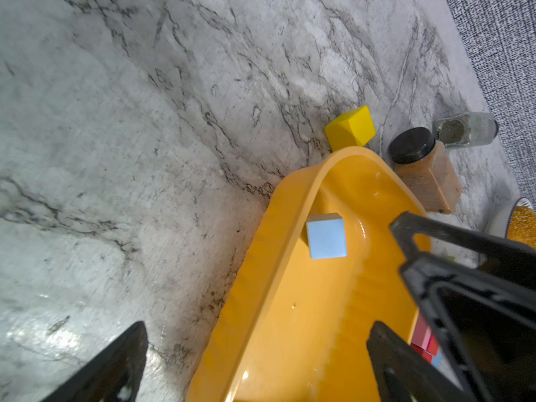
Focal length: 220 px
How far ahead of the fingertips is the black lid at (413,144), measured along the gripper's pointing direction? about 0.186 m
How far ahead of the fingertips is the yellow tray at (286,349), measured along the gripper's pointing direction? about 0.067 m
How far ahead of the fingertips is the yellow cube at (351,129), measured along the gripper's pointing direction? about 0.143 m
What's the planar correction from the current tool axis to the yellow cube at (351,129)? right 0.086 m, up 0.054 m
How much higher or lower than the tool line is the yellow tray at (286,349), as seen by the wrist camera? down 0.117 m
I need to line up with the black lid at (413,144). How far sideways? right 0.175 m
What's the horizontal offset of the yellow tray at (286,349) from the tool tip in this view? right 0.029 m
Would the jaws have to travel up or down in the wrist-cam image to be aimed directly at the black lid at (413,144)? up
